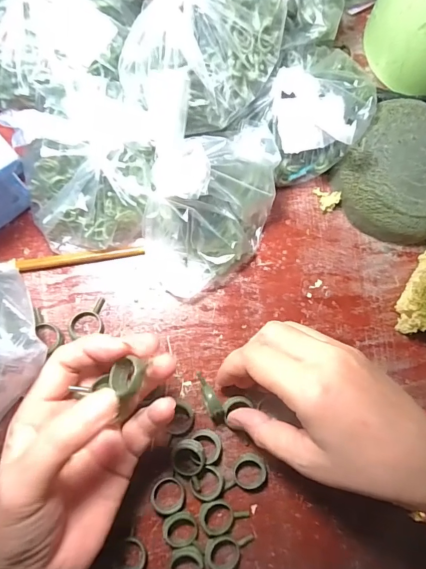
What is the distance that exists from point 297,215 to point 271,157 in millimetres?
57

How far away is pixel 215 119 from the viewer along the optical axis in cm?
27.0

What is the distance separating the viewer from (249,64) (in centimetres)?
25.7

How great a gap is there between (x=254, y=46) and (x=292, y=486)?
302mm

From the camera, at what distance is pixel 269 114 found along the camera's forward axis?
285 millimetres

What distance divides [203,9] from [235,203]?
0.362 feet

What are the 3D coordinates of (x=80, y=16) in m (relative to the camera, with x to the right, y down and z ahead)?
(-0.087, -0.175, 0.275)

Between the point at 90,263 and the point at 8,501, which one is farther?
the point at 90,263

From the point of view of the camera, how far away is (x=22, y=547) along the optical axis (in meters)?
0.188

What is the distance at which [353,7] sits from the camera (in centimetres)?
34.2

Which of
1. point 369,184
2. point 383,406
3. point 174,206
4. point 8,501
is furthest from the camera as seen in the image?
point 369,184

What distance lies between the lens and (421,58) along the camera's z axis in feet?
0.973

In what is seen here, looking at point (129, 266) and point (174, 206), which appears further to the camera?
point (129, 266)

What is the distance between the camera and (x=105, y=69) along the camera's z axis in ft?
0.945

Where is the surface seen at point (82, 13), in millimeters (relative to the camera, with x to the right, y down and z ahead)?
(-85, -177, 275)

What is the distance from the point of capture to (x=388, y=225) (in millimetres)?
297

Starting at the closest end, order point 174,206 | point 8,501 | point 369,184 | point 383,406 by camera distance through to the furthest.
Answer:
point 8,501 < point 383,406 < point 174,206 < point 369,184

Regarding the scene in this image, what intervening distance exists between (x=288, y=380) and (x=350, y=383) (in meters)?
0.033

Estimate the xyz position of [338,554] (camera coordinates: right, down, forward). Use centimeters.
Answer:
(9.2, 19.8, 28.1)

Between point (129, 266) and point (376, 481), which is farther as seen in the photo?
point (129, 266)

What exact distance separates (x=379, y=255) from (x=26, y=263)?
0.268m

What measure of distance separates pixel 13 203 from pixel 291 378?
21.9 cm

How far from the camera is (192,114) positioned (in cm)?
26.5
